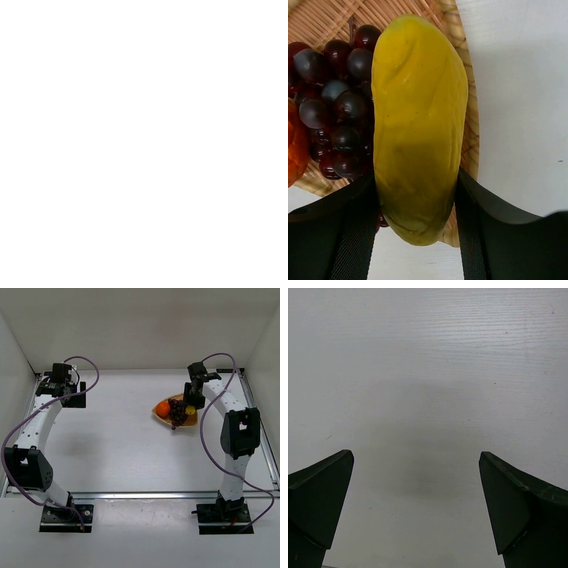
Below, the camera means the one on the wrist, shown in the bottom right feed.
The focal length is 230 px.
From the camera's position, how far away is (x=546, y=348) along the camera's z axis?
29.4 cm

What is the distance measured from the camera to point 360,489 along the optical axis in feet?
1.227

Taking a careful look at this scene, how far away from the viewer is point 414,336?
1.023 feet

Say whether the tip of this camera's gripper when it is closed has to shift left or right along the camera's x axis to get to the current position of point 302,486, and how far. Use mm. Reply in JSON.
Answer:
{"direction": "left", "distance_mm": 42}

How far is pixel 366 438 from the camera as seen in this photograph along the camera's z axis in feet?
1.159

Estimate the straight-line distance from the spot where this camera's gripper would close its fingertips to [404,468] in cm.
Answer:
21.3

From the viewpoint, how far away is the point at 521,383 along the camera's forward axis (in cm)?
30.7

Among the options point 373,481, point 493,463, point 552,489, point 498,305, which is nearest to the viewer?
point 552,489

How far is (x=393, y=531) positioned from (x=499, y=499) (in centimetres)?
32.3

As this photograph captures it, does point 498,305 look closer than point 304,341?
Yes

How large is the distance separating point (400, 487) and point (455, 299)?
280 mm

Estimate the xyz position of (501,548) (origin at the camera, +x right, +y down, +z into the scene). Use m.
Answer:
(0.034, 0.057, 0.107)

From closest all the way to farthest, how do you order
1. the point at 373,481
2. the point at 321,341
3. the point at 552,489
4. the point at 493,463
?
the point at 552,489 < the point at 493,463 < the point at 321,341 < the point at 373,481

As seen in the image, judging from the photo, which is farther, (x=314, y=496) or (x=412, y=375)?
(x=412, y=375)

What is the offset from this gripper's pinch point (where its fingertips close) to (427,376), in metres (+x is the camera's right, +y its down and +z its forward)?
(0.008, -0.089, 0.172)

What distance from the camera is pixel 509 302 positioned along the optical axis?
0.288 m

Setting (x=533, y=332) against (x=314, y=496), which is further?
(x=533, y=332)

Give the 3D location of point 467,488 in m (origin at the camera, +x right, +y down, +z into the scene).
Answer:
(0.060, 0.093, 0.350)

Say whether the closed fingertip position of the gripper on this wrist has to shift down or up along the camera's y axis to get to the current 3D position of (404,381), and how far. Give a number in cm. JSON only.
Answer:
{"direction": "up", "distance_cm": 8.4}

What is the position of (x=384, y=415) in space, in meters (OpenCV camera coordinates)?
(-0.065, -0.019, 0.342)

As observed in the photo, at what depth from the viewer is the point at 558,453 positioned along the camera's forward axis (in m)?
0.321

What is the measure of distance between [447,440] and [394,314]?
18.9cm

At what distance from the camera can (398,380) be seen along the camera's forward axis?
12.89 inches

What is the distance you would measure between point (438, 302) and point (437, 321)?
0.080ft

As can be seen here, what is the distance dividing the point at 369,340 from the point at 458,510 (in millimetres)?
287

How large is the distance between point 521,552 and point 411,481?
283mm

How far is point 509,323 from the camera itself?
0.963 feet
